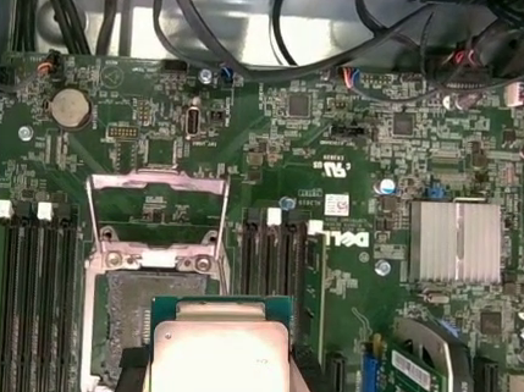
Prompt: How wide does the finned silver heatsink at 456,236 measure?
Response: It's about 0.048 meters across.

